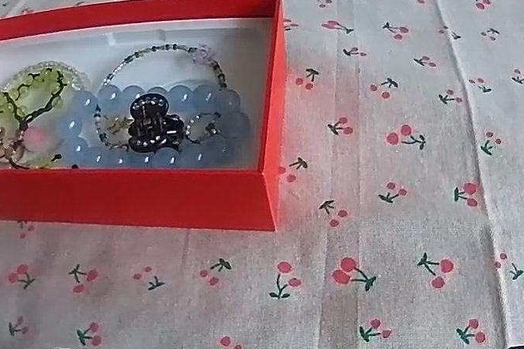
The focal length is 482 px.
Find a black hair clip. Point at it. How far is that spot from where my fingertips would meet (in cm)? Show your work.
Where the fingertips would meet: pixel (297, 347), depth ~ 12.9 cm
Black hair clip: pixel (151, 127), depth ~ 18.1 cm
Ahead = object depth - fingertip depth = 18.1 - 12.9 = 5.2 cm
Right of the fingertips ~ -5.7 cm
Down from the fingertips ~ -7.1 cm
Total distance = sqrt(ahead**2 + right**2 + down**2) = sqrt(5.2**2 + (-5.7)**2 + (-7.1)**2) = 10.5 cm
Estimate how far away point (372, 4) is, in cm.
27.8
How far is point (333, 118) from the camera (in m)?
0.235
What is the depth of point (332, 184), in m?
0.220
